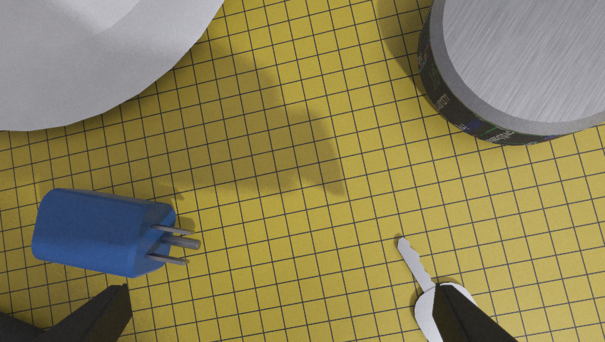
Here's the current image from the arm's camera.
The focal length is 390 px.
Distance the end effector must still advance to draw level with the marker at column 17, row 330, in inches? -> 1.6
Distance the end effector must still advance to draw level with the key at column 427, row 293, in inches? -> 1.7
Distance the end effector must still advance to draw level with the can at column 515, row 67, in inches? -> 2.0
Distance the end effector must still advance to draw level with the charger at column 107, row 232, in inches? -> 1.4
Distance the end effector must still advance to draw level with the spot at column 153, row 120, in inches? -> 3.6
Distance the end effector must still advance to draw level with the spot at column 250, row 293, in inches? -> 2.0
